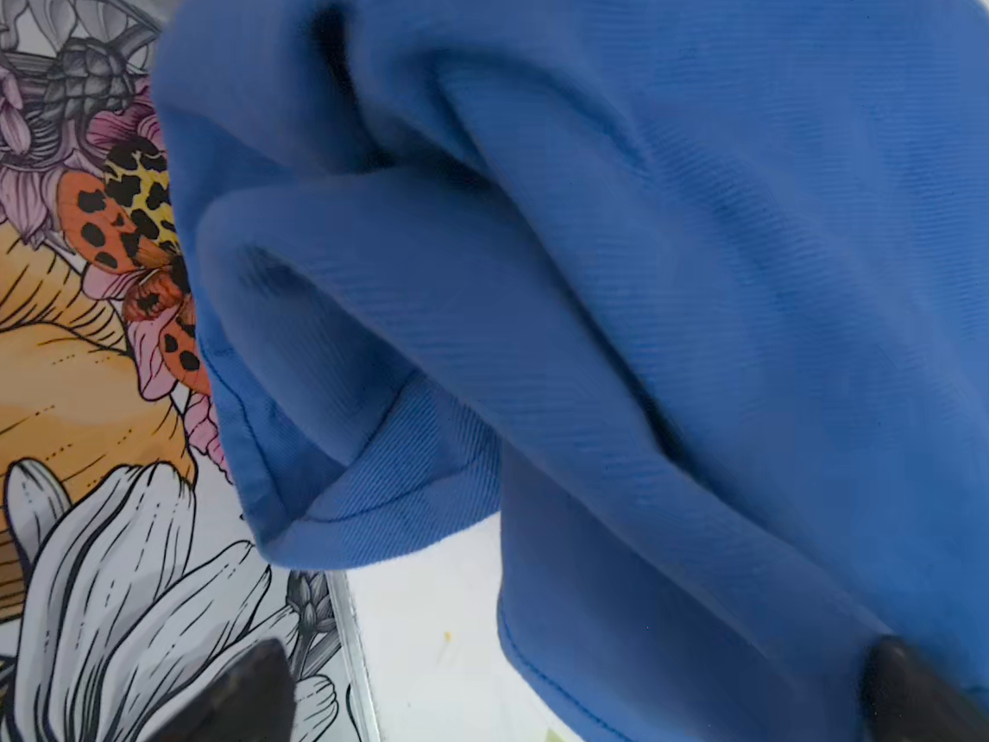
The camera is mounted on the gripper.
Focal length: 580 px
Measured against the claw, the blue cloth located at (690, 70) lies right.
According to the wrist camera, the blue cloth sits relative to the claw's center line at 83 mm up.
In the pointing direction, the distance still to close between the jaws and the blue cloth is 41 mm.
